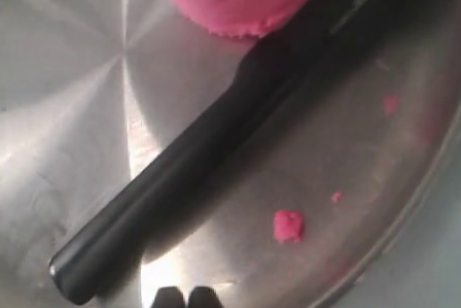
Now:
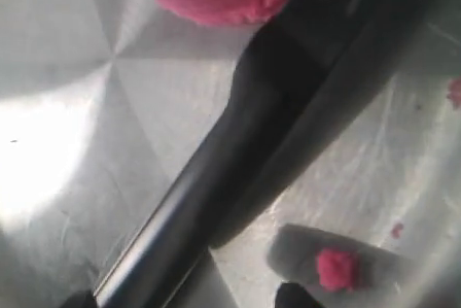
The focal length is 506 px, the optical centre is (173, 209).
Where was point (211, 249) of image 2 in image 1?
[189, 213]
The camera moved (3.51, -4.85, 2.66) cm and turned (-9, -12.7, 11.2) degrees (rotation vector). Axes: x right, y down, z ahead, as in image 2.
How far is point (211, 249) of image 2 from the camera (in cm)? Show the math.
In image 1: (189, 213)
Lens distortion: small
With the camera's turn undone = (189, 213) rotated by (9, 12.7, -11.2) degrees = (297, 117)
Shift in y = 117 − 249 = -132 px
Pixels from centre = 117 − 209 = -92 px
Depth = (focal length × move down − pixels from centre × move ahead) ÷ shift = (506 × (-4.85) − (-92) × 2.66) ÷ (-132) = (-2454.1 − (-244.72)) ÷ (-132) = -2209.38 ÷ (-132) = 16.7 cm
